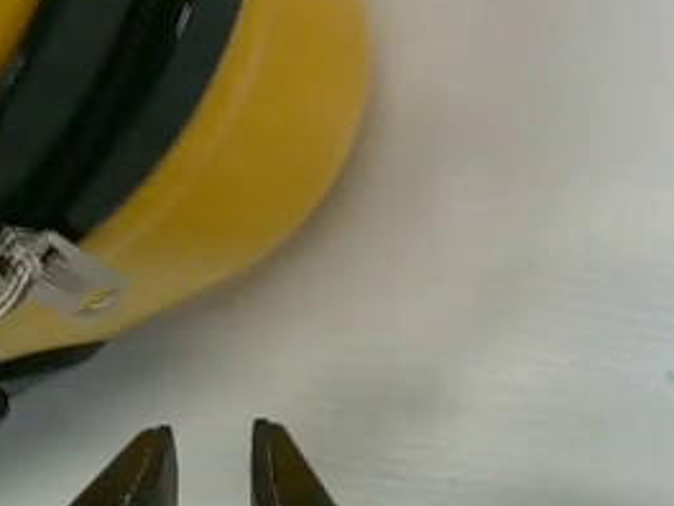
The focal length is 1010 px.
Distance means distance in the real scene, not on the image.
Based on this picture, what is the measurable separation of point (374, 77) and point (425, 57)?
1.3 centimetres

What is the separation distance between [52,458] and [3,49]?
180mm

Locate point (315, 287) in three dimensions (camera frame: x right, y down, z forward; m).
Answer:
(-0.006, 0.009, 0.248)

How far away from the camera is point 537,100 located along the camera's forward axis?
0.24m

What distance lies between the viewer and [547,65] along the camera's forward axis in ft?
0.78

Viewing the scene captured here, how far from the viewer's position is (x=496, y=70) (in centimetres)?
24.0

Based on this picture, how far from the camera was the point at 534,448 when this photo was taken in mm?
225

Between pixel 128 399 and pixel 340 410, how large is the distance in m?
0.06

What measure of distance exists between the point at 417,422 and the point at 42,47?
0.15 metres

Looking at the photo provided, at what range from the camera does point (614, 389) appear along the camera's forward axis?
221 mm

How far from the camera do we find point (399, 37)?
0.818 feet

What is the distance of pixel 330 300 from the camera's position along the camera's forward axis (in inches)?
9.69

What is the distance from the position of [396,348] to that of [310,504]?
132mm

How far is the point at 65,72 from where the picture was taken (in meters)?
0.12

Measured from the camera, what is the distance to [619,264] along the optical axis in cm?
22.5

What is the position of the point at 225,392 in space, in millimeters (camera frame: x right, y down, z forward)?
(-28, 35, 253)

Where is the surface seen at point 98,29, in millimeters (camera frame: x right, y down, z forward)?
(-29, -27, 120)
